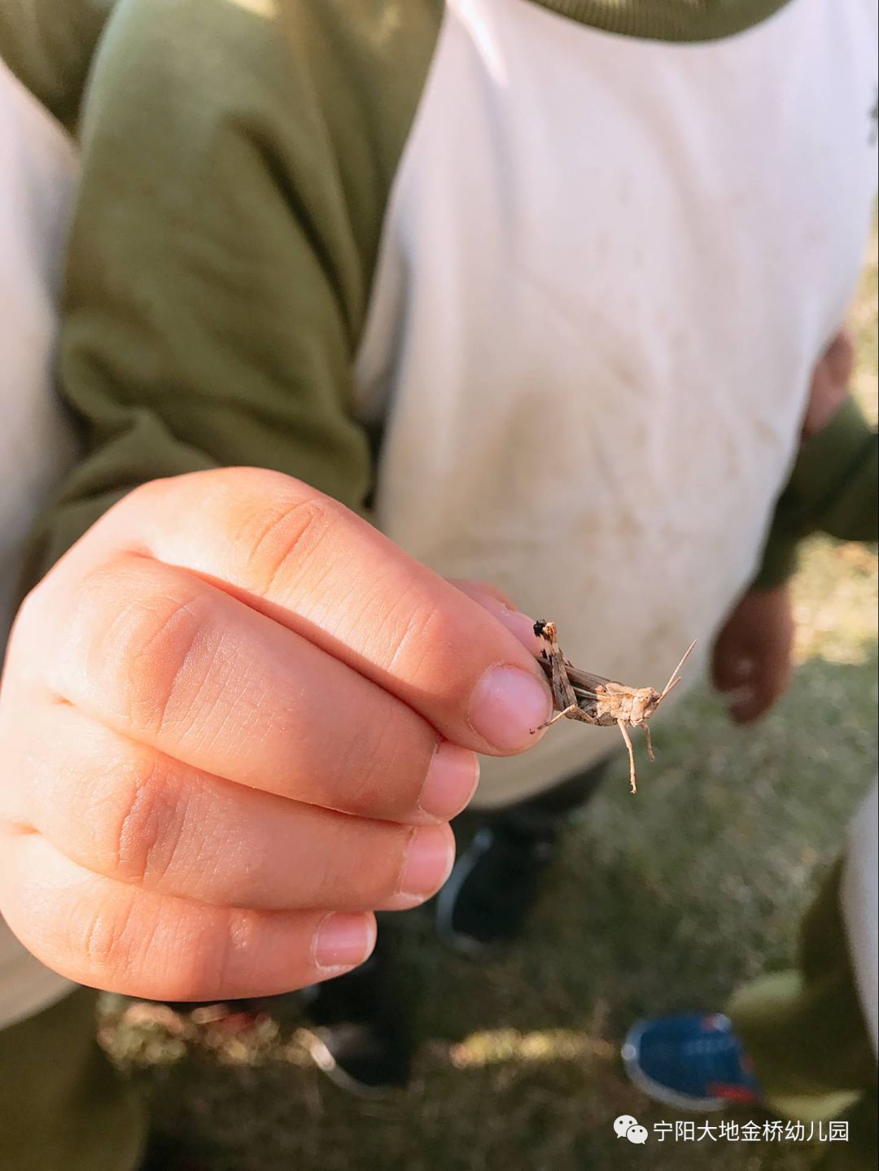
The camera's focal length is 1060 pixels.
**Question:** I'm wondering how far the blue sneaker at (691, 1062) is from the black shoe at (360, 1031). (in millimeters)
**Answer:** About 320 millimeters

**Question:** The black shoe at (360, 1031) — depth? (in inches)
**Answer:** About 40.7 inches

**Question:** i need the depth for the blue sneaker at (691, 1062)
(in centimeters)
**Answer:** About 101.5 centimeters

